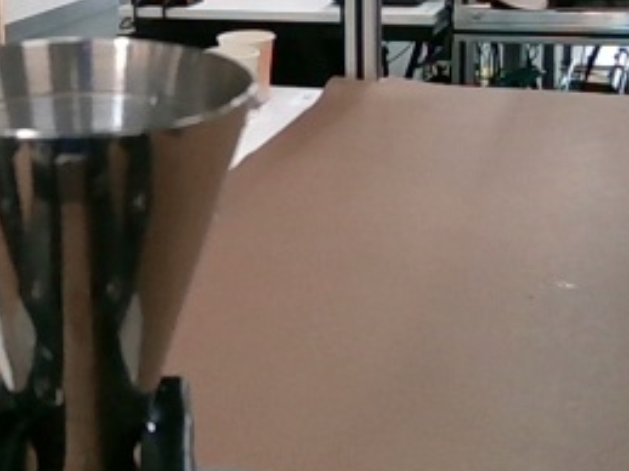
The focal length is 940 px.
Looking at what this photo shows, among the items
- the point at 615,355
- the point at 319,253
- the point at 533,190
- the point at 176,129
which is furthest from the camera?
the point at 533,190

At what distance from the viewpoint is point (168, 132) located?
0.104 metres

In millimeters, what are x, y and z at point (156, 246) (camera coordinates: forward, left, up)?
(111, 19, -1)

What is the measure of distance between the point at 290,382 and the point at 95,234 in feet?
1.651

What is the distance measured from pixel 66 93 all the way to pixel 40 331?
0.038m

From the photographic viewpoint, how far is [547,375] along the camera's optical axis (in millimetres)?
614

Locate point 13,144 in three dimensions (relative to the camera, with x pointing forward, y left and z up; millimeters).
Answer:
(99, 33, 10)

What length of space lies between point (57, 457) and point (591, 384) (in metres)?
0.514

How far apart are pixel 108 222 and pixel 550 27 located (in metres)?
1.723

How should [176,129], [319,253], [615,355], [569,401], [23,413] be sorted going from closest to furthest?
1. [176,129]
2. [23,413]
3. [569,401]
4. [615,355]
5. [319,253]

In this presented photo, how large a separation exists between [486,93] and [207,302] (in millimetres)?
639

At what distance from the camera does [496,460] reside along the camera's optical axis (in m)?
0.537

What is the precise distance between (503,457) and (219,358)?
0.610ft

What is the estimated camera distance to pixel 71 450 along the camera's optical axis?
12.9 centimetres

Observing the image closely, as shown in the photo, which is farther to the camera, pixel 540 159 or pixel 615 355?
pixel 540 159

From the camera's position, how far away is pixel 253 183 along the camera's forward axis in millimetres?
931

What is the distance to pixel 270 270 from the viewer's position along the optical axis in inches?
29.44

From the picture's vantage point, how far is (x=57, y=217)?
0.339 feet

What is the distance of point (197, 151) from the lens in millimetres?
108

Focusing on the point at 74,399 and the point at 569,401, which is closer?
the point at 74,399

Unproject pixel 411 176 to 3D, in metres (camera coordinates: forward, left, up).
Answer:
(0.941, -0.090, 0.060)

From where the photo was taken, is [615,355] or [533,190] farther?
[533,190]

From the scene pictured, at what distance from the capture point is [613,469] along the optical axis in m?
0.532
